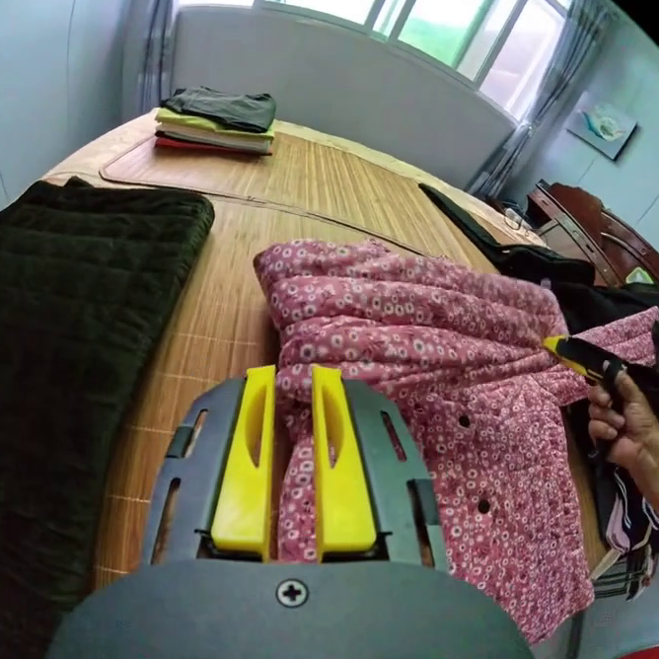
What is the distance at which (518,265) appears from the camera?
0.709 metres

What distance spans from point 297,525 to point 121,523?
0.141m

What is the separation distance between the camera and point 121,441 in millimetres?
178

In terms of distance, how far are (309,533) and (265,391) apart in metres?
0.137

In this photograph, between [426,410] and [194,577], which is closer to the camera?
[194,577]

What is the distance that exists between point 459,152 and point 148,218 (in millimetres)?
2241

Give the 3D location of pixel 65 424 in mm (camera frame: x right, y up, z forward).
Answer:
(-194, -62, 137)

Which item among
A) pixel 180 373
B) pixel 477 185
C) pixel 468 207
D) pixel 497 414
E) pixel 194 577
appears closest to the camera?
pixel 194 577

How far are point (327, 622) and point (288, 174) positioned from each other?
0.712 meters

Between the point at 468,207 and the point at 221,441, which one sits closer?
the point at 221,441

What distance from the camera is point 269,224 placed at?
0.434m

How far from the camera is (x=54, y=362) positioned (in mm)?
157

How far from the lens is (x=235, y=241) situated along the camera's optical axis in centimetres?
38.0

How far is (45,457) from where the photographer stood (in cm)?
11.6

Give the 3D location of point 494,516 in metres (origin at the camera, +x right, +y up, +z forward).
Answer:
(0.192, -0.193, 0.234)

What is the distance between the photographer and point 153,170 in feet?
1.452

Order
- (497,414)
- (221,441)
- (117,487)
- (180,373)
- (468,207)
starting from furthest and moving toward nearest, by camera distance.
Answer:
1. (468,207)
2. (497,414)
3. (180,373)
4. (117,487)
5. (221,441)

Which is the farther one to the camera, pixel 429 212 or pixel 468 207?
pixel 468 207

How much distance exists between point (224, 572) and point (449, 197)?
4.274 feet

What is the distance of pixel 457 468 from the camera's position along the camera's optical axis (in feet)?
0.845

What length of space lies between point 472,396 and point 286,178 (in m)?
0.562

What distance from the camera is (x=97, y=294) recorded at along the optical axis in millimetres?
211

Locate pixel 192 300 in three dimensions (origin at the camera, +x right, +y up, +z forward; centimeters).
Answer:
(-15.3, 3.7, 29.2)
